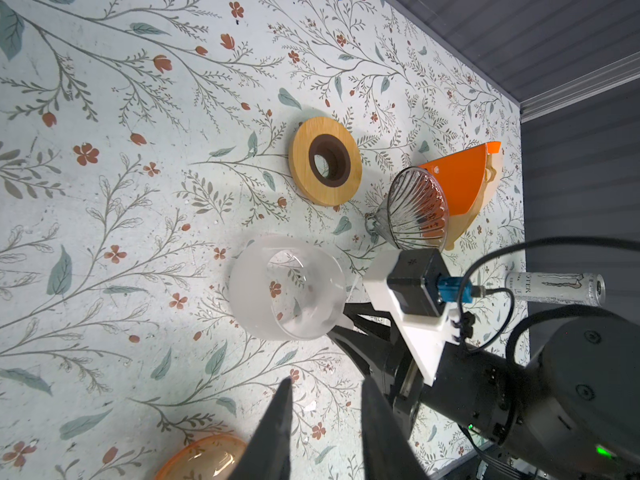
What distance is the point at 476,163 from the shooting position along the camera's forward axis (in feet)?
1.18

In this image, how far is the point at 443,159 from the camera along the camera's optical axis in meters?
0.39

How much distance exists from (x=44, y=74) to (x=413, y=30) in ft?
1.67

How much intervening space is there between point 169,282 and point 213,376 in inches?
3.77

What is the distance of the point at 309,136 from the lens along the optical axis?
31.1cm

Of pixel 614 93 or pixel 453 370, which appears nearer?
pixel 453 370

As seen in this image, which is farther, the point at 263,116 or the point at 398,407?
the point at 263,116

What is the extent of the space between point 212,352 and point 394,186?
0.818 ft

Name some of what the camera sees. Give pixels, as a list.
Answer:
- wooden ring (324, 166)
- dripper (415, 208)
- frosted glass jug (287, 286)

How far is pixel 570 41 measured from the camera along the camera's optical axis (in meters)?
0.54

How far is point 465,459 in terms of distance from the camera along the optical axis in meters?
0.47

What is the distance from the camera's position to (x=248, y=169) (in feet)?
0.97

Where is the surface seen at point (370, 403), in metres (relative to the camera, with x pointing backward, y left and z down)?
(-0.081, -0.015, 0.046)

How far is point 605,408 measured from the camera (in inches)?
4.52

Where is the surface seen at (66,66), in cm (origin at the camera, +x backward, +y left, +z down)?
(-22.2, 20.5, -13.1)

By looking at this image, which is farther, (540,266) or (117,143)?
(540,266)

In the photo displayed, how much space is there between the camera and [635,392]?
0.12m

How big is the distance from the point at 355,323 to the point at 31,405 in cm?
26.2
